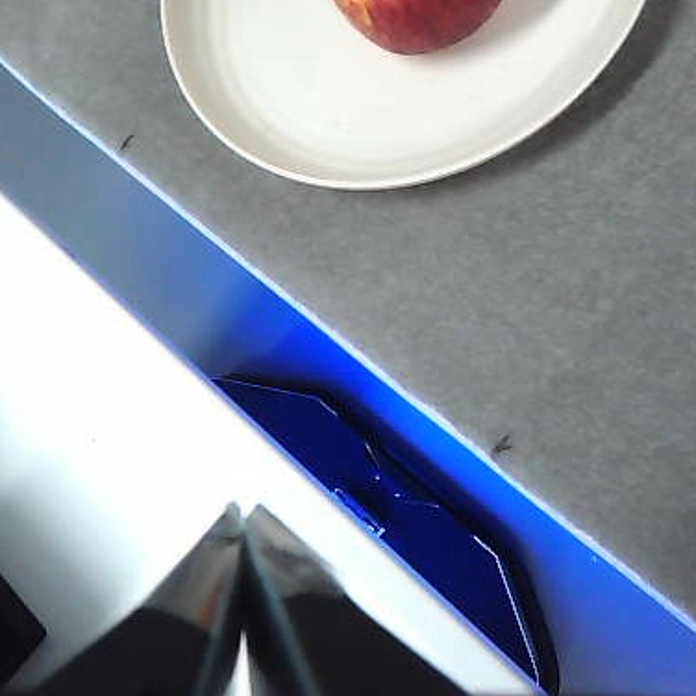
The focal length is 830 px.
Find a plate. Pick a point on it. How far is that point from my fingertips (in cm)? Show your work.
Where the fingertips would meet: pixel (245, 530), depth ≈ 13.4 cm
Plate: pixel (311, 102), depth ≈ 36.2 cm
Ahead = object depth - fingertip depth = 36.2 - 13.4 = 22.8 cm
Right of the fingertips ≈ 2.9 cm
Down from the fingertips ≈ -14.1 cm
Distance = √(ahead² + right² + down²) = √(22.8² + 2.9² + (-14.1)²) = 27.0 cm
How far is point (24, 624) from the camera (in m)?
0.365
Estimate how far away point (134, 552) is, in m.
0.356
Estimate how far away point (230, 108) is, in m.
0.365
